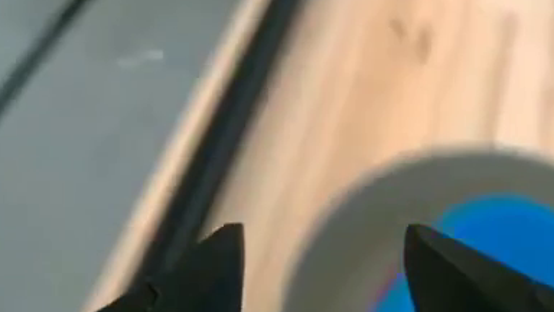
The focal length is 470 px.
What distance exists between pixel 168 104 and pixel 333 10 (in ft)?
3.113

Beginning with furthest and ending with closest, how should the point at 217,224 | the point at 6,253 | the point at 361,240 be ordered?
1. the point at 6,253
2. the point at 217,224
3. the point at 361,240

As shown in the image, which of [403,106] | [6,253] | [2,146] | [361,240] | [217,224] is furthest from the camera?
[2,146]

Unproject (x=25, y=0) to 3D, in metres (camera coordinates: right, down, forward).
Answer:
(-0.751, -0.463, 1.408)

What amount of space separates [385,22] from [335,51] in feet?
0.130

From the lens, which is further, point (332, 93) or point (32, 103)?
point (32, 103)

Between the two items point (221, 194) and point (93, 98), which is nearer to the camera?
point (221, 194)

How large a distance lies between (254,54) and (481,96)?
13.4cm

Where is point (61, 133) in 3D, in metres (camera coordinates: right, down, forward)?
(-0.546, -0.056, 1.190)

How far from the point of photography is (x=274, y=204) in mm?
242

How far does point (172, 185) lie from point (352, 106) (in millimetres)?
110

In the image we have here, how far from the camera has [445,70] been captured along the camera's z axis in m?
0.276

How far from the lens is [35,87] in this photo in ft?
4.146

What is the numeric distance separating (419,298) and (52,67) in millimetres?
1384

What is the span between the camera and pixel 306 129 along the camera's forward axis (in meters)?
0.263

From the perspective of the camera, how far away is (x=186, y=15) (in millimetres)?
1342

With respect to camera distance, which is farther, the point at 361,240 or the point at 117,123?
the point at 117,123

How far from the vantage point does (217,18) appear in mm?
1335

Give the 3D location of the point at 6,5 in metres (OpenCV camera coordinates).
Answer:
(-0.805, -0.449, 1.404)

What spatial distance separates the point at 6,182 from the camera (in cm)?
113.6

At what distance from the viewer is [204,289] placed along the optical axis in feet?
0.241

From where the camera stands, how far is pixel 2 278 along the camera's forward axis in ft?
3.351

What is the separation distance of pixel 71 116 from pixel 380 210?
3.860 feet
